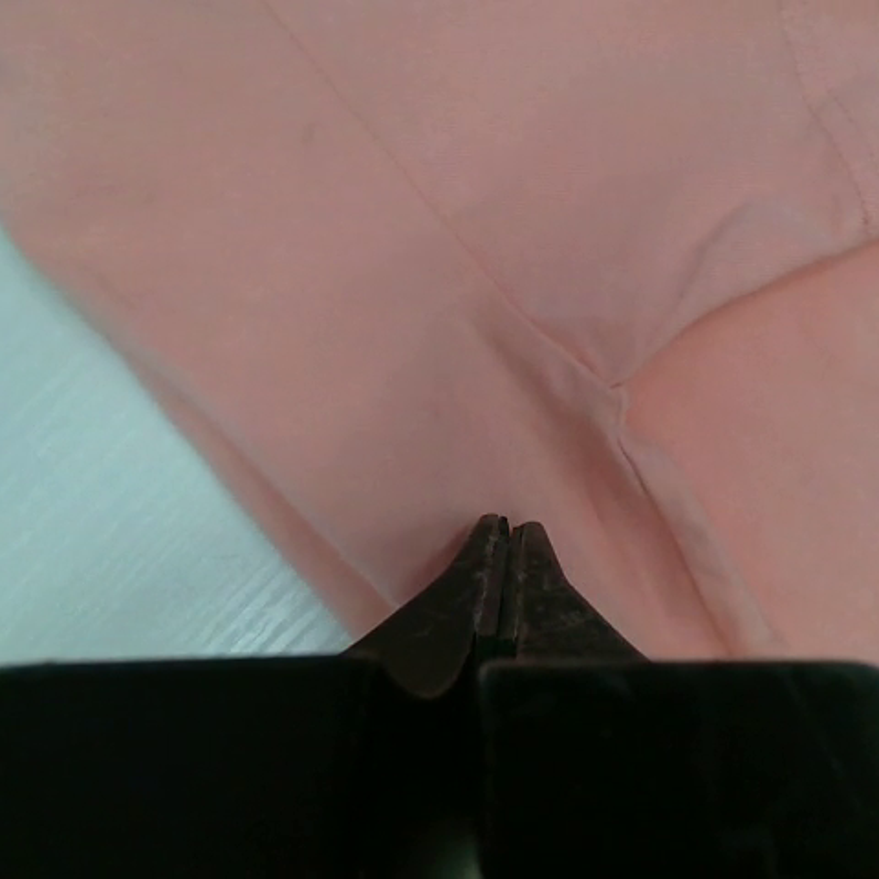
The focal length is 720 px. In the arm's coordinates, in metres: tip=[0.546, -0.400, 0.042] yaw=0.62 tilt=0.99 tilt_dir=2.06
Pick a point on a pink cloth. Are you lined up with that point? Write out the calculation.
Pink cloth: at (718, 288)
Where the gripper would land, going straight down: (508, 526)
Gap right in the image ≈ 0.050 m
Gap up in the image ≈ 0.055 m
Image right, in the arm's axes = (cos(yaw), sin(yaw)) = (cos(0.62), sin(0.62)) = (0.814, 0.581)
Image up, in the arm's axes = (-sin(yaw), cos(yaw)) = (-0.581, 0.814)
Move = gap right * image right + gap up * image up = 0.050 * (0.814, 0.581) + 0.055 * (-0.581, 0.814) = (0.009, 0.074) m
Goal = tip + move = (0.546, -0.400) + (0.009, 0.074) = (0.555, -0.326) m
Length of the move = sqrt(0.009^2 + 0.074^2) = 0.075 m
Lined up (within 0.02 m)? 0.075 >= 0.02, so no
